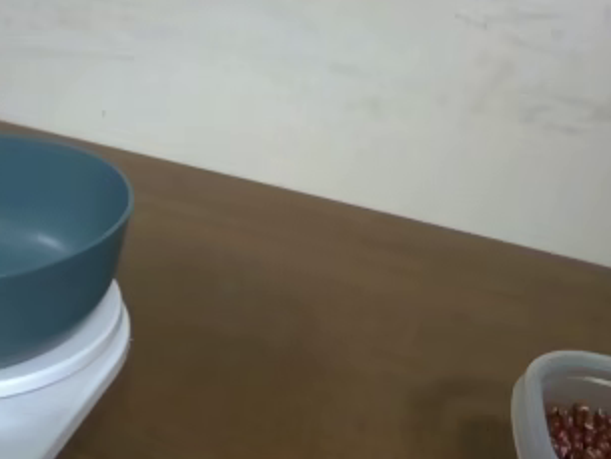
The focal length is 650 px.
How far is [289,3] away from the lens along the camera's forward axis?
1.892ft

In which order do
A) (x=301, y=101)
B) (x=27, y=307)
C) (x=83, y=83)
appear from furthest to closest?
(x=83, y=83)
(x=301, y=101)
(x=27, y=307)

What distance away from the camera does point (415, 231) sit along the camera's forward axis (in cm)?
60.8

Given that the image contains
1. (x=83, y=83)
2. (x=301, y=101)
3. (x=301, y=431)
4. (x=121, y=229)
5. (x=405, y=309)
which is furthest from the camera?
(x=83, y=83)

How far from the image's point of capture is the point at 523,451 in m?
0.268

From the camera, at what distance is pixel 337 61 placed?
1.929 feet

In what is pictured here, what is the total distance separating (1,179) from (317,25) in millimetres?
315

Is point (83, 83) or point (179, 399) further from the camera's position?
point (83, 83)

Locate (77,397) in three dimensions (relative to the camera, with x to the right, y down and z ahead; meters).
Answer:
(-0.113, 0.083, 0.309)

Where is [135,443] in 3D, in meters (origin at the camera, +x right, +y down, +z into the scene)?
(-0.086, 0.108, 0.319)

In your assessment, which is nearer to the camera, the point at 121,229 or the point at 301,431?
the point at 121,229

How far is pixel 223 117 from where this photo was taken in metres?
0.632

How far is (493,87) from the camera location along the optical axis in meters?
0.569

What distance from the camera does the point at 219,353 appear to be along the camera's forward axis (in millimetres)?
397

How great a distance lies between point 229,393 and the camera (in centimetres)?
36.6

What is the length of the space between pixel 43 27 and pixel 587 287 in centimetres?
56.1

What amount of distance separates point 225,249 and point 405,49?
0.763 feet

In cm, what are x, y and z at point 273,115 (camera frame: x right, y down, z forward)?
(-3.2, -10.7, 62.0)

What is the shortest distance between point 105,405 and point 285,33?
14.86 inches

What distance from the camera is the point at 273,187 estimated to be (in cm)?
64.4

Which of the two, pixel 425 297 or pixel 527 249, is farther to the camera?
pixel 527 249

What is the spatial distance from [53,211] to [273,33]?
0.958ft

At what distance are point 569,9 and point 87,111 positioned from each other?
45.2cm
